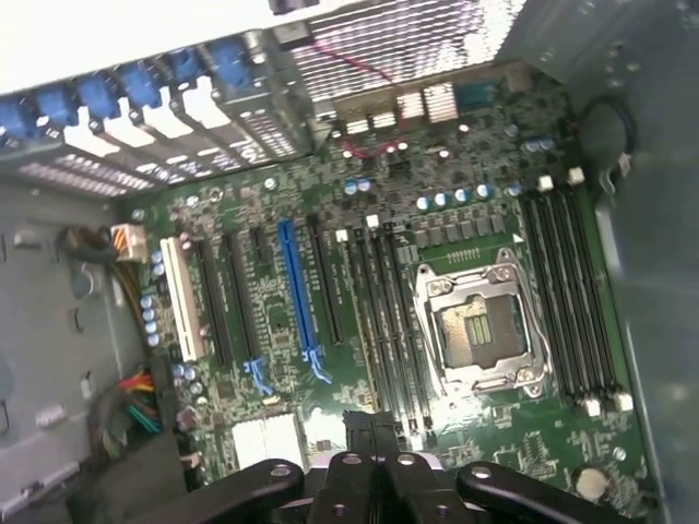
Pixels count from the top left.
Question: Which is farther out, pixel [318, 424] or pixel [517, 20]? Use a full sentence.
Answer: Measured from the camera, the farther of pixel [318, 424] and pixel [517, 20] is pixel [318, 424].

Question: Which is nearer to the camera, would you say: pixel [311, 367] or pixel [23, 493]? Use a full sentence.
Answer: Checking pixel [311, 367] against pixel [23, 493], the one with less depth is pixel [23, 493].

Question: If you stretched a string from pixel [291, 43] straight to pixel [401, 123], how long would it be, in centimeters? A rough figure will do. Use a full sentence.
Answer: Pixel [401, 123] lies at a distance from pixel [291, 43] of about 12 cm.

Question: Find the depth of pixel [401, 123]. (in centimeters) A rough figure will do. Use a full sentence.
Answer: Pixel [401, 123] lies at roughly 28 cm from the camera.

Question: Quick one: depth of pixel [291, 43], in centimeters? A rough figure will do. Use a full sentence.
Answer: The distance from the camera to pixel [291, 43] is 17 cm.

